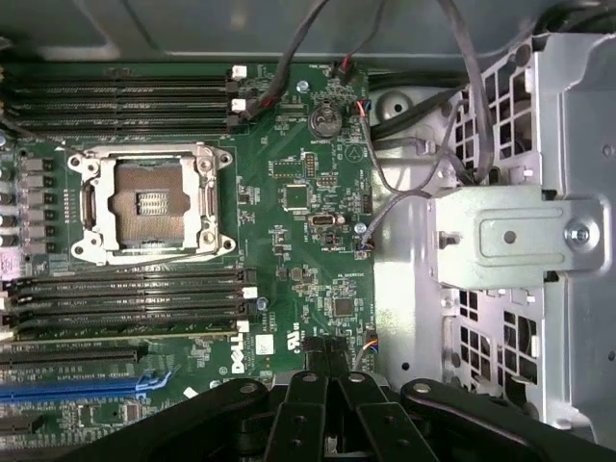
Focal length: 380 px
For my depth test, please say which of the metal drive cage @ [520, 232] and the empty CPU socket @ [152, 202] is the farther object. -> the empty CPU socket
